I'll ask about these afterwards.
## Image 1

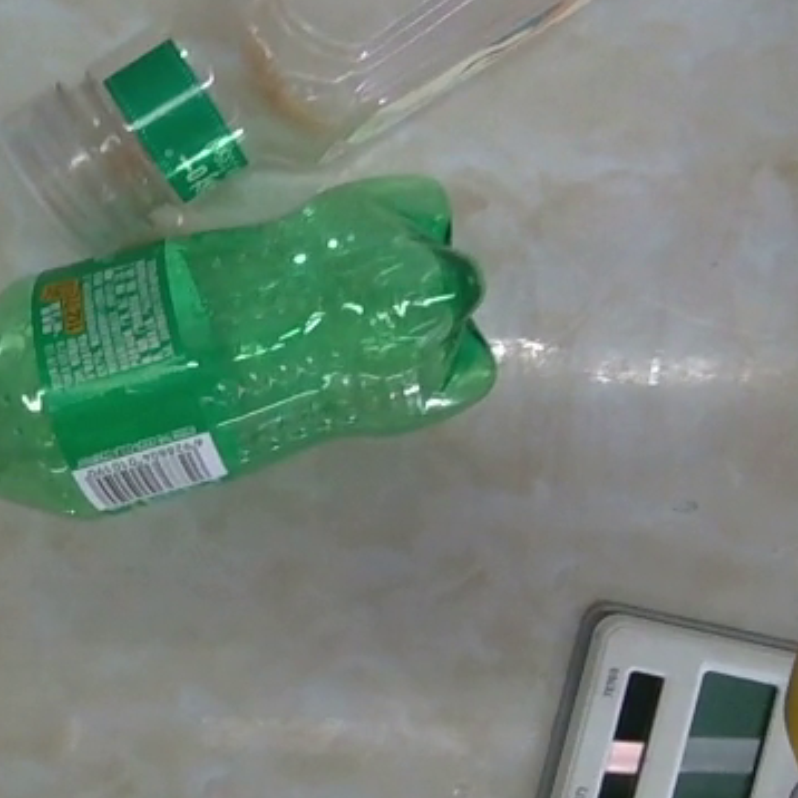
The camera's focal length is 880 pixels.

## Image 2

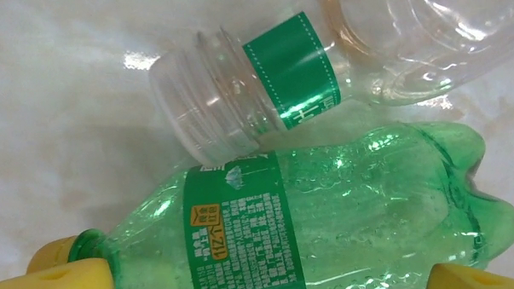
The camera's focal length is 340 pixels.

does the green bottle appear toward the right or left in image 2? Right.
